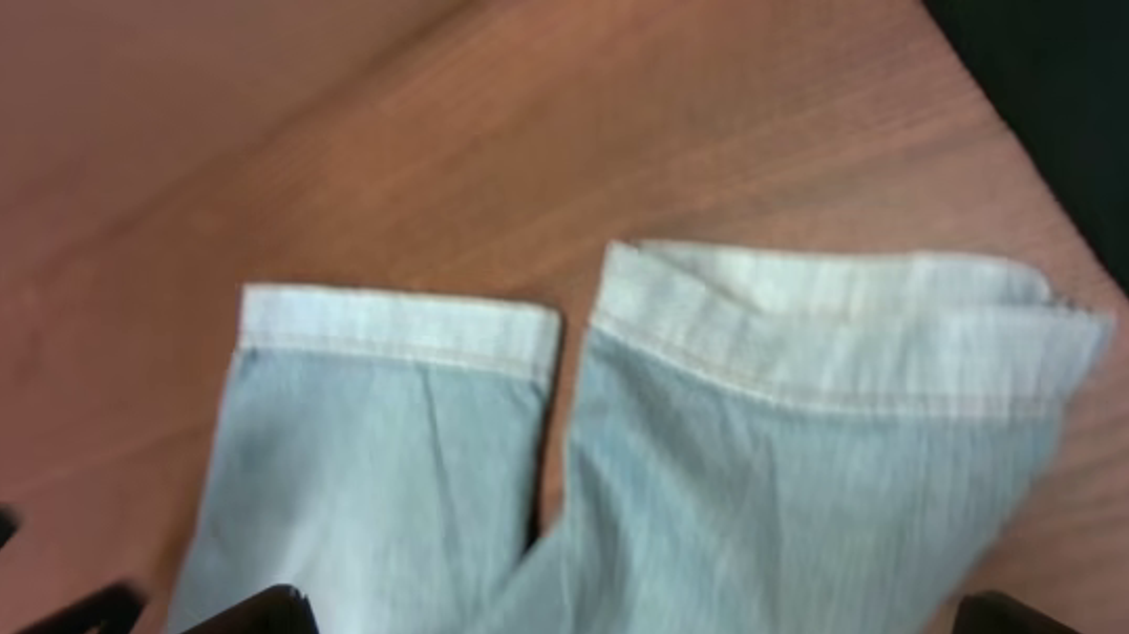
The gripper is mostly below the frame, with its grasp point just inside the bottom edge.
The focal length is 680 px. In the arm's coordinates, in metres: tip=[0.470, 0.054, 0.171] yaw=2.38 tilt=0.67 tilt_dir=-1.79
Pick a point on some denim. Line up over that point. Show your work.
Denim: at (827, 391)
Going straight down, the gripper lands at: (812, 525)
Error right in the picture ≈ 0.007 m
Error up in the picture ≈ 0.051 m
Picture right, in the arm's axes = (cos(yaw), sin(yaw)) = (cos(2.38), sin(2.38)) = (-0.724, 0.690)
Picture up, in the arm's axes = (-sin(yaw), cos(yaw)) = (-0.690, -0.724)
Move = error right × picture right + error up × picture up = 0.007 × (-0.724, 0.690) + 0.051 × (-0.690, -0.724) = (-0.040, -0.032) m
Target = tip + move = (0.470, 0.054) + (-0.040, -0.032) = (0.430, 0.022) m
Distance to move = √((-0.040)² + (-0.032)²) = 0.051 m
Lined up already (within 0.02 m)? 0.051 ≥ 0.02, so no
